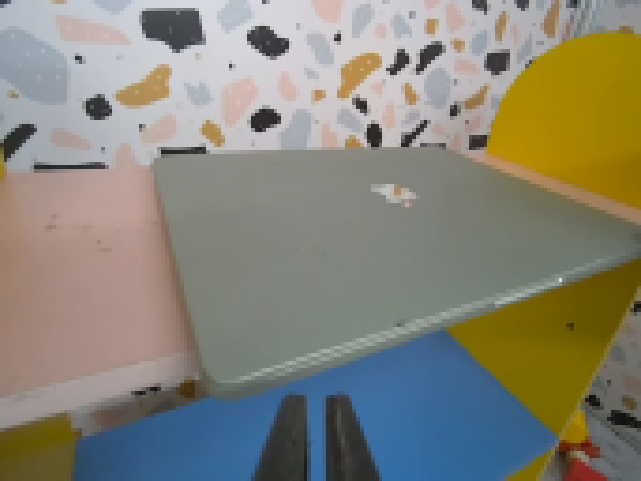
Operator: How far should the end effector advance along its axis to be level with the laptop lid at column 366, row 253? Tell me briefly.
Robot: 8.3 cm forward.
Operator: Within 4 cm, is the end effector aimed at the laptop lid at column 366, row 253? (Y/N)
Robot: Y.
